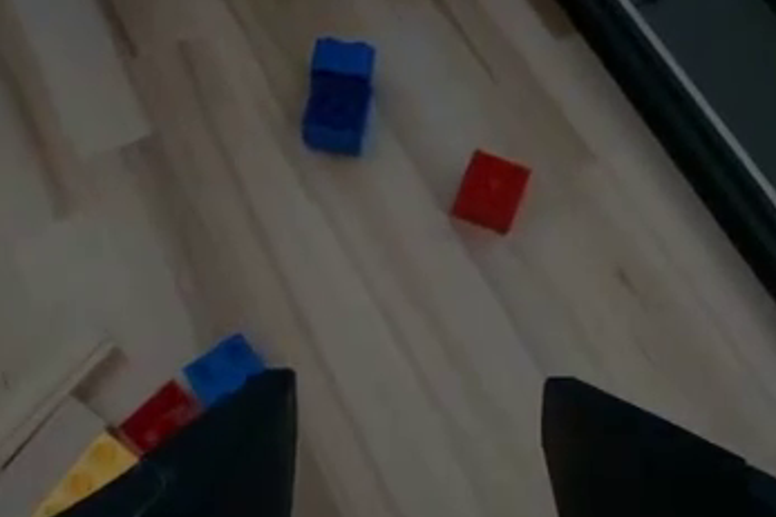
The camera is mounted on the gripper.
Someone behind the camera is looking at the small blue block at (215, 374). Which way should they turn their head to see the red block at (495, 180), left or right?
Answer: right
To keep a tool well away from the red block at (495, 180), on which side of the small blue block at (215, 374) should it wait, left or right in the image?
Answer: left
